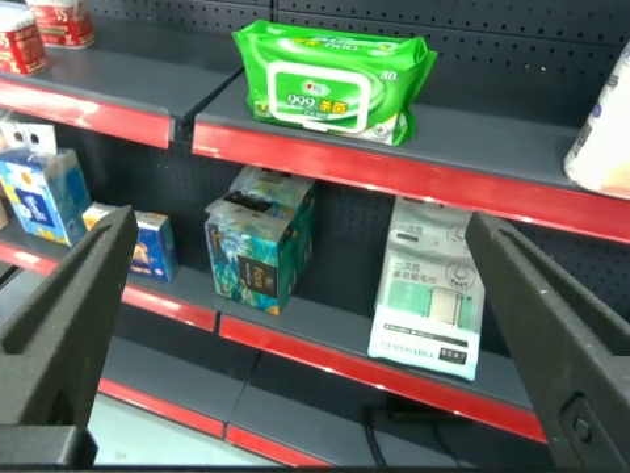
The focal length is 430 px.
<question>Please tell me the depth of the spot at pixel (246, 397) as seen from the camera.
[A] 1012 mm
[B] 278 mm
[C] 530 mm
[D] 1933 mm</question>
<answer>A</answer>
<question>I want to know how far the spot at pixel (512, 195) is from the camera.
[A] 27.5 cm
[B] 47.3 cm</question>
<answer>B</answer>
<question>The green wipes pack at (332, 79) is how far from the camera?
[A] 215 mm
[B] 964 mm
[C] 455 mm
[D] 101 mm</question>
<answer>C</answer>
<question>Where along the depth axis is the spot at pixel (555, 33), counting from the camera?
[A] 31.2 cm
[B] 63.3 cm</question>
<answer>B</answer>
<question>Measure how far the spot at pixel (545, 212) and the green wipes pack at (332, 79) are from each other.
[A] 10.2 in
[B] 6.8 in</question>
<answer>A</answer>
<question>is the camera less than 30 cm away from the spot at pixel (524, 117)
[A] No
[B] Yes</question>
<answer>A</answer>
